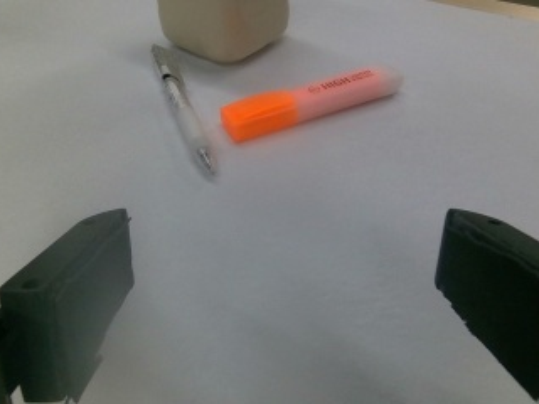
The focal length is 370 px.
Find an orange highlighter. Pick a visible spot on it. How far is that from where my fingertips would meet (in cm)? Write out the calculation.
Where the fingertips would meet: at (279, 222), depth ≈ 11.2 cm
Orange highlighter: at (272, 111), depth ≈ 20.8 cm
Ahead = object depth - fingertip depth = 20.8 - 11.2 = 9.6 cm
Right of the fingertips ≈ 0.3 cm
Down from the fingertips ≈ -5.7 cm
Total distance = sqrt(ahead^2 + right^2 + down^2) = sqrt(9.6^2 + 0.3^2 + (-5.7)^2) = 11.2 cm
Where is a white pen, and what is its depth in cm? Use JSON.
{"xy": [165, 61], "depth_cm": 25.7}
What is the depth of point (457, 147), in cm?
20.3
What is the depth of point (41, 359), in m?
0.061
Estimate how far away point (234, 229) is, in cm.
16.7
